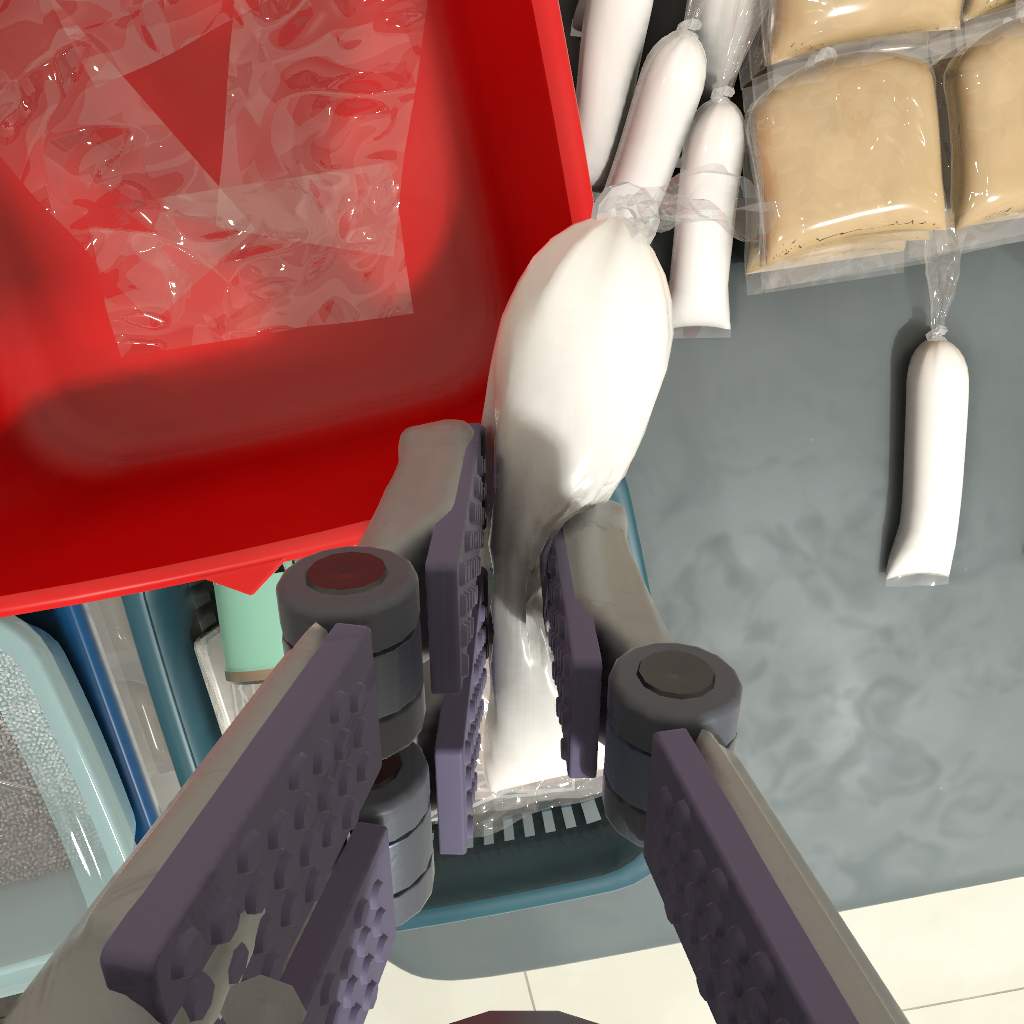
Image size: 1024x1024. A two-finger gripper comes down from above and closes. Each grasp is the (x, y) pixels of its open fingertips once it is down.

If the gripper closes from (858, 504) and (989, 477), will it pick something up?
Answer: Yes

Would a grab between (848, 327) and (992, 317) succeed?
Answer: No

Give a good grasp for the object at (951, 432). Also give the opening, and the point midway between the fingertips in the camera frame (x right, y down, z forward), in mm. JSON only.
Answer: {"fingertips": [[878, 461], [971, 452]], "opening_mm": 47, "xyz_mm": [211, -28, 441]}

